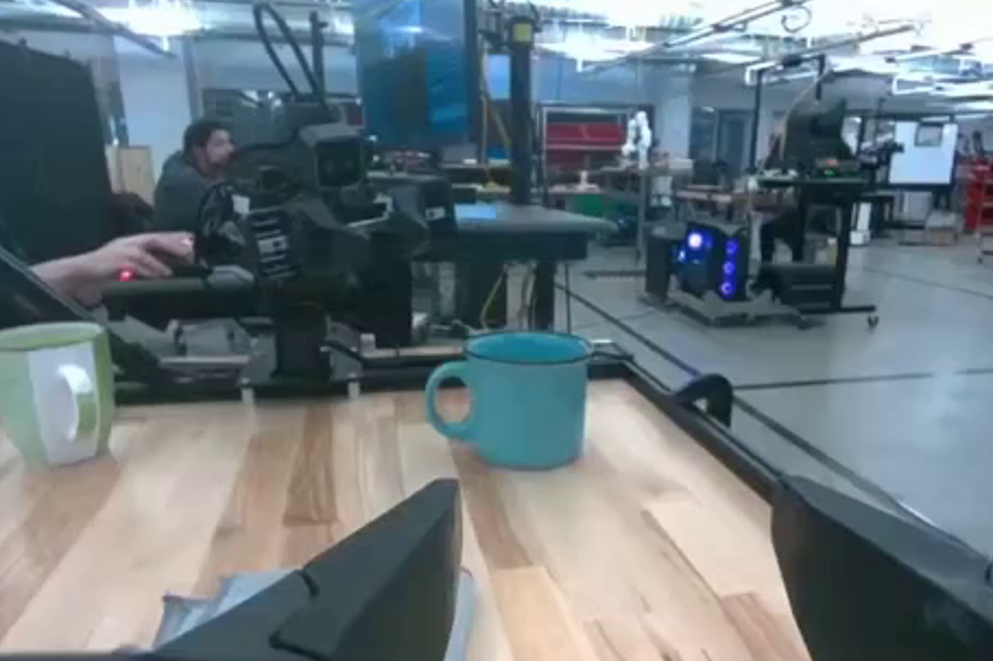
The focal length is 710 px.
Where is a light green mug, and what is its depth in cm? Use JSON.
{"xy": [46, 363], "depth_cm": 54.5}
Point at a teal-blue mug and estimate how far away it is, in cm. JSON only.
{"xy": [520, 369], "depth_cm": 56.4}
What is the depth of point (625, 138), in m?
5.50
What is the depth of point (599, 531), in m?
0.50
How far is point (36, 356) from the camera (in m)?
0.54
